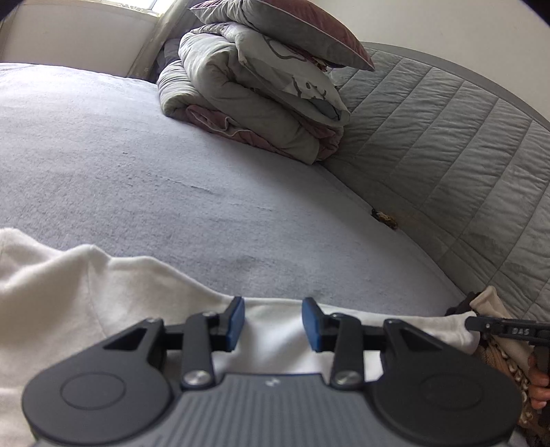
Query: What's the 3D distance pixel [77, 331] to pixel [266, 243]? Roughly is fine.
Result: ~0.20 m
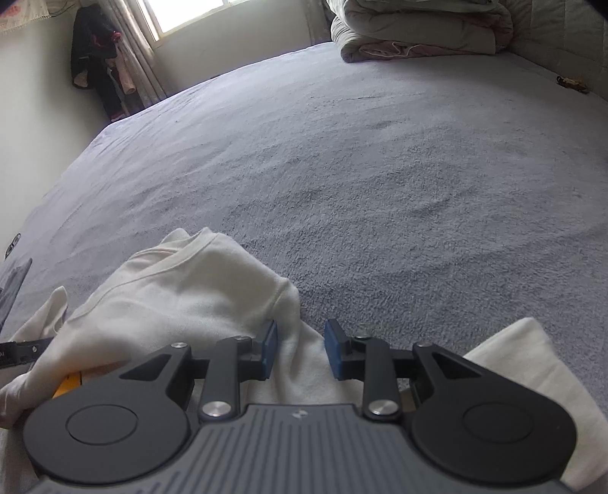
Query: What's the 3D distance pixel [309, 286] to pixel [451, 372]? Roughly is fine.
Result: ~0.13 m
